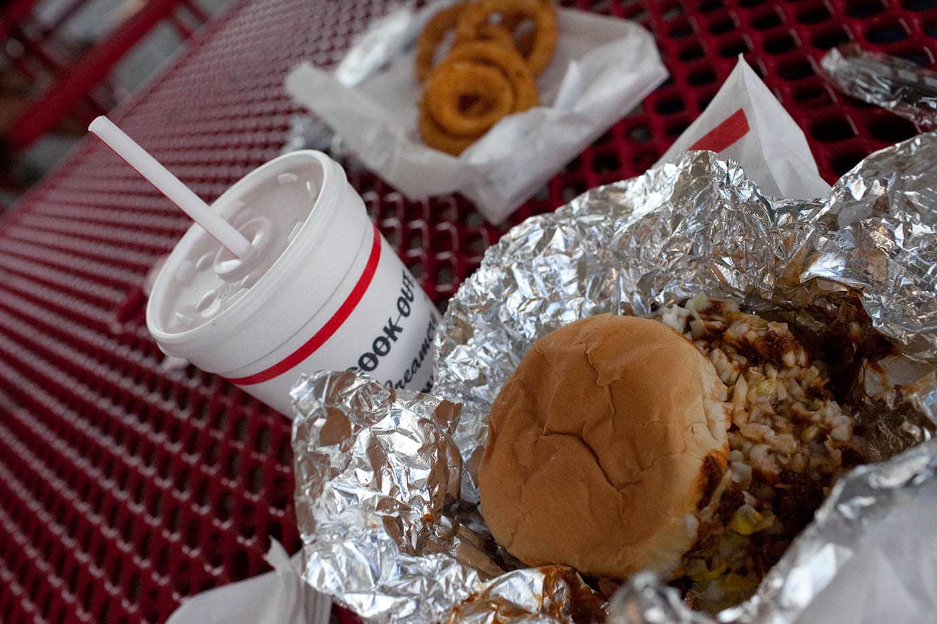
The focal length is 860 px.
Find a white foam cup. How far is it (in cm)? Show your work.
Position in the image: (292, 287)
Opposite edges: (163, 268), (436, 310)
Apparent size = √((436 − 163)² + (310 − 268)²) = 276 px
True size ≈ 11.7 cm
Depth = focal length × true size ÷ apparent size = 860 × 11.7 ÷ 276 = 36.5 cm
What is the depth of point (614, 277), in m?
0.39
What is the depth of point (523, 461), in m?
0.33
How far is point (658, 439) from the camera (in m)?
0.30
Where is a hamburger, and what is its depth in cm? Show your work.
Position in the image: (664, 448)
Opposite edges: (479, 473), (853, 431)
Apparent size = √((853 − 479)² + (473 − 431)²) = 376 px
True size ≈ 13.6 cm
Depth = focal length × true size ÷ apparent size = 860 × 13.6 ÷ 376 = 31.1 cm
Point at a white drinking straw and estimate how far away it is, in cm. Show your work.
Position in the image: (171, 186)
Opposite edges: (94, 121), (245, 252)
Apparent size = √((245 − 94)² + (252 − 121)²) = 200 px
True size ≈ 8.1 cm
Depth = focal length × true size ÷ apparent size = 860 × 8.1 ÷ 200 = 34.8 cm
